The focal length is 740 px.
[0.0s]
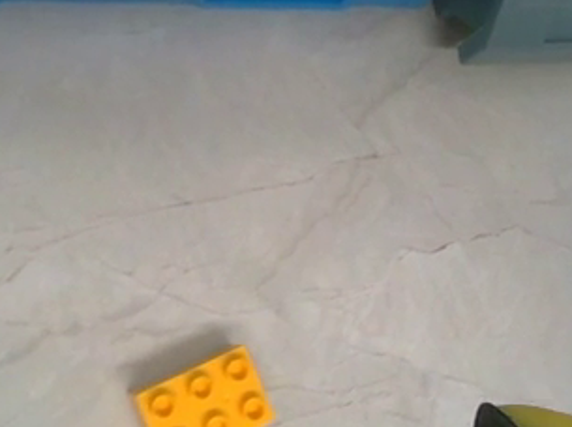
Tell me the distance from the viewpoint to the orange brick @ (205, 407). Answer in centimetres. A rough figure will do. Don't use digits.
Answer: Twenty-nine centimetres.
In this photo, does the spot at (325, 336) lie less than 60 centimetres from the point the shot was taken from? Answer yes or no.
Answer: Yes.
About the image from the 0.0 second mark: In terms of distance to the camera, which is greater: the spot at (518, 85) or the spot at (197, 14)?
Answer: The spot at (518, 85).
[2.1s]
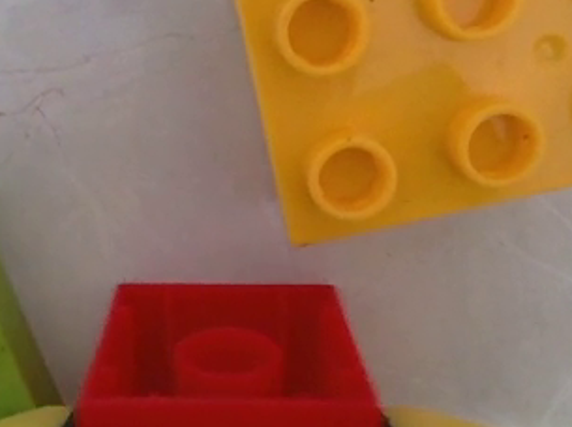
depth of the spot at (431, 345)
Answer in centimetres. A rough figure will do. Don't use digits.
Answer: Eleven centimetres.
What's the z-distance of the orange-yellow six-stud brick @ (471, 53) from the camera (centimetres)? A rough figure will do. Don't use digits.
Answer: Eight centimetres.
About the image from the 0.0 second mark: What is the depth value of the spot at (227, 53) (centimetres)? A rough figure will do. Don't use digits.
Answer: Thirty-four centimetres.
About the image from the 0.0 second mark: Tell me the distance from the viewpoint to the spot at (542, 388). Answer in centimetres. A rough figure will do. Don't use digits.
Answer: Thirty-seven centimetres.
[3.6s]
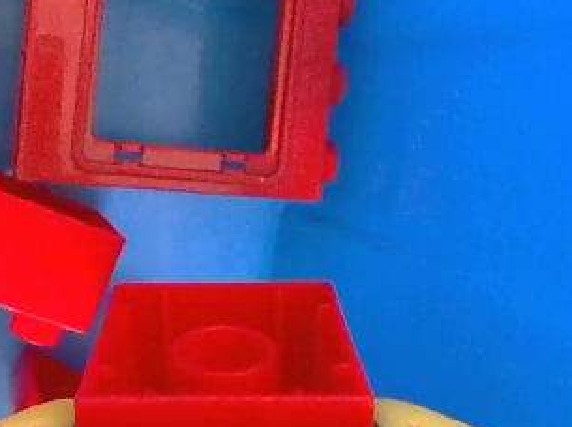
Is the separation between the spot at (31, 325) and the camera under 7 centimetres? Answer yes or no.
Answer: No.
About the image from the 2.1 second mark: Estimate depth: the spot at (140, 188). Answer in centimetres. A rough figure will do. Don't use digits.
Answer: Ten centimetres.
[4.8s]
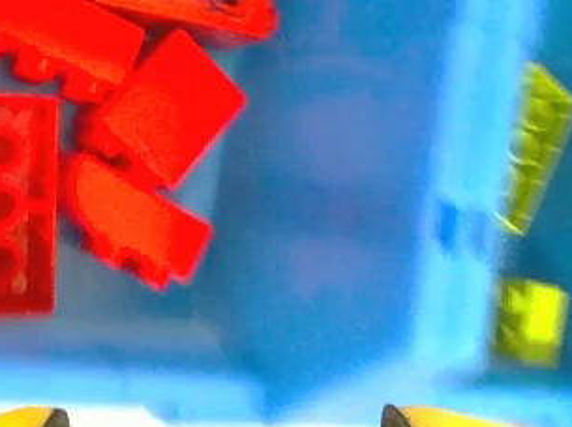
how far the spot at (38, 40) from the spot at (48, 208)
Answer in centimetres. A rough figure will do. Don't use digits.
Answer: Five centimetres.
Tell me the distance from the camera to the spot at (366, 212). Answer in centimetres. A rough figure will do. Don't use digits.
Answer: Nineteen centimetres.
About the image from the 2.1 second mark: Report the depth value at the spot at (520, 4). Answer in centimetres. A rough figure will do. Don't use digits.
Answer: Eight centimetres.
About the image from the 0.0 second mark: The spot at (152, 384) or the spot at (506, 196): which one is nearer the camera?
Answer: The spot at (152, 384).
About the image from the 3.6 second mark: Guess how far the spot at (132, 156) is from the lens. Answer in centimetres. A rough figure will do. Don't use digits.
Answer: Fourteen centimetres.
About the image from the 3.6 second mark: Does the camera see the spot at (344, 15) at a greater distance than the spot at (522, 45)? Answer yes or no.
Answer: Yes.
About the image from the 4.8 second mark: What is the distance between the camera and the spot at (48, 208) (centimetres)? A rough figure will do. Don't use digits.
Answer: Twenty-one centimetres.
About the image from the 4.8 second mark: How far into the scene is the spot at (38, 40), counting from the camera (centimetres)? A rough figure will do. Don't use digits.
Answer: Nineteen centimetres.
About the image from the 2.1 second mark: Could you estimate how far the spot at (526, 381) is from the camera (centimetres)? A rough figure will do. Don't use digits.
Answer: Eleven centimetres.
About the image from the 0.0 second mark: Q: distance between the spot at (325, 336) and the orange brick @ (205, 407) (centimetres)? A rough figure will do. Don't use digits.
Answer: Seven centimetres.
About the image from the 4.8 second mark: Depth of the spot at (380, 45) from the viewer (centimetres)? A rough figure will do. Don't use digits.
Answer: Nineteen centimetres.
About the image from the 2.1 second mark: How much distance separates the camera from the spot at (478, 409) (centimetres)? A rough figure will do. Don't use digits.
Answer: Twelve centimetres.
